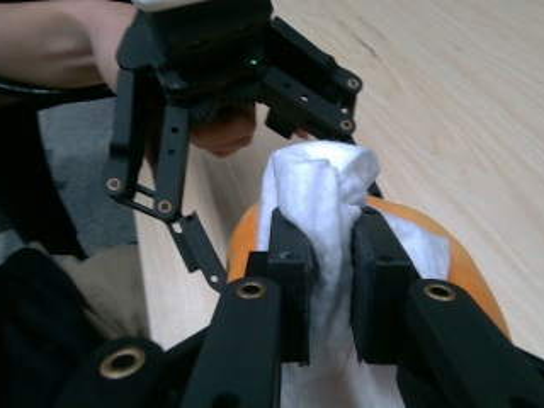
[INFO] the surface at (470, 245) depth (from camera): 234 mm
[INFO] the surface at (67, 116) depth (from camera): 1523 mm
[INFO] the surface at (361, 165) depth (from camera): 95 mm
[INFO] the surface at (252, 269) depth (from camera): 80 mm
